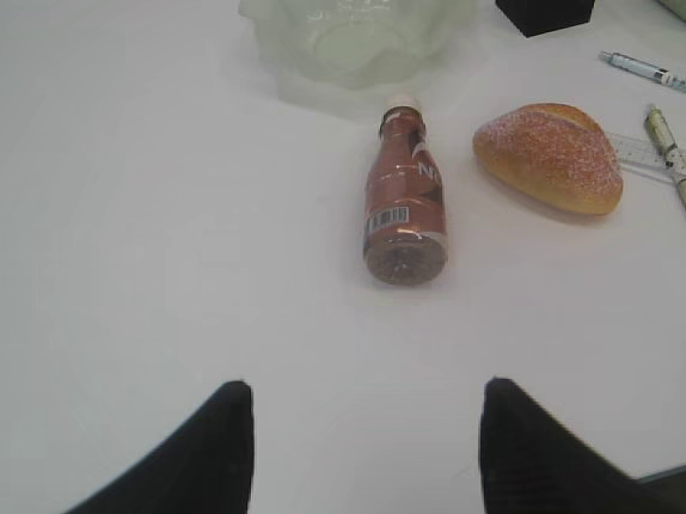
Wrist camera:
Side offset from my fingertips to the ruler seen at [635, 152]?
right: 0.219m
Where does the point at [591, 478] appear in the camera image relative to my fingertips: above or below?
below
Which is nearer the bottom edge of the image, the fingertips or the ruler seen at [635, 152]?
the fingertips
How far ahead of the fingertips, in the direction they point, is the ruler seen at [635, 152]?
around 0.377m
